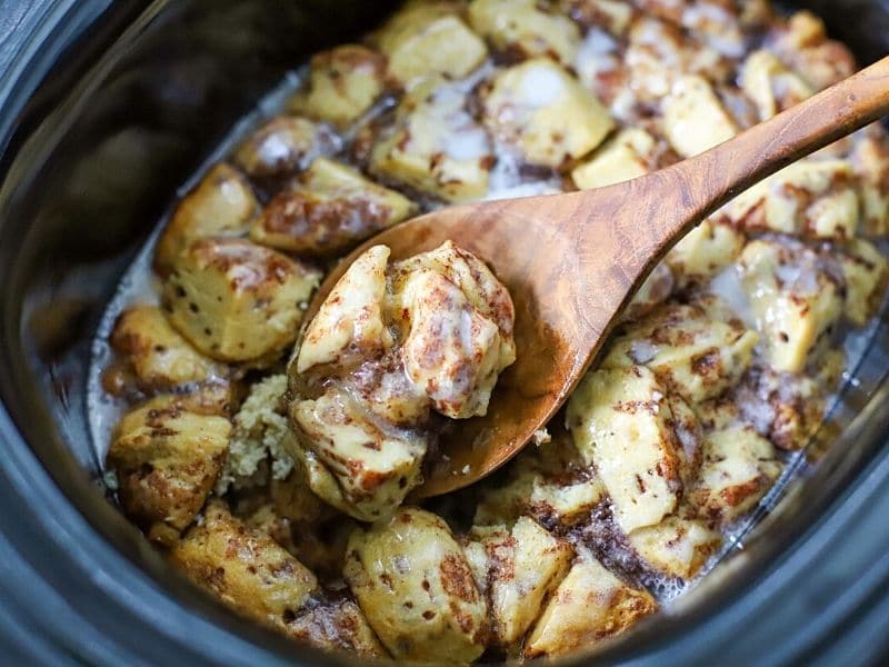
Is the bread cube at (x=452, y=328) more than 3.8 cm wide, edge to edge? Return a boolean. false
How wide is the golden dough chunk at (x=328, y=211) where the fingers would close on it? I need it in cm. 2.5 cm
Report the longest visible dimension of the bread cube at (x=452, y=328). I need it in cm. 3.9 cm
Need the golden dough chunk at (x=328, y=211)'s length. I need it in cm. 4.3 cm
